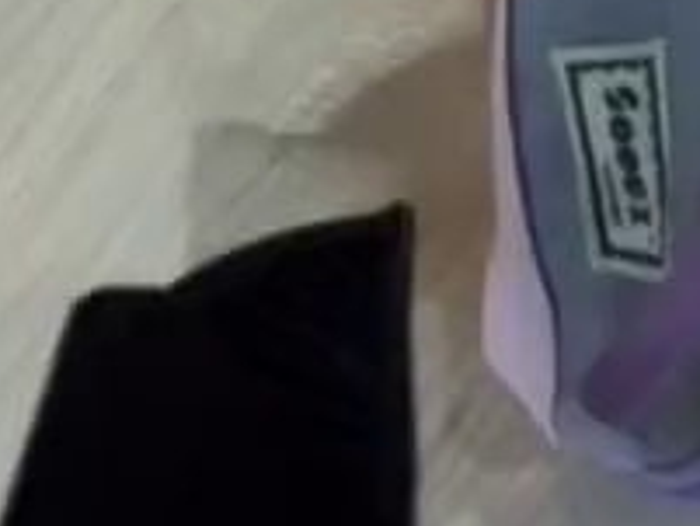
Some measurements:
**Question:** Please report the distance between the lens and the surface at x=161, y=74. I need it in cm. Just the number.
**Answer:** 25.3

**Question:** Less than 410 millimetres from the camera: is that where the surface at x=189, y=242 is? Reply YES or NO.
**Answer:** YES

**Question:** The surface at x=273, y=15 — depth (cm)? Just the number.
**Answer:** 25.1

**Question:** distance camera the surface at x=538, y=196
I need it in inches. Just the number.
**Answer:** 8.4

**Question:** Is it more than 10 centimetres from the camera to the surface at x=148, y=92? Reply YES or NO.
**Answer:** YES

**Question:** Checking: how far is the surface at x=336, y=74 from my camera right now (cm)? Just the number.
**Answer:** 25.3

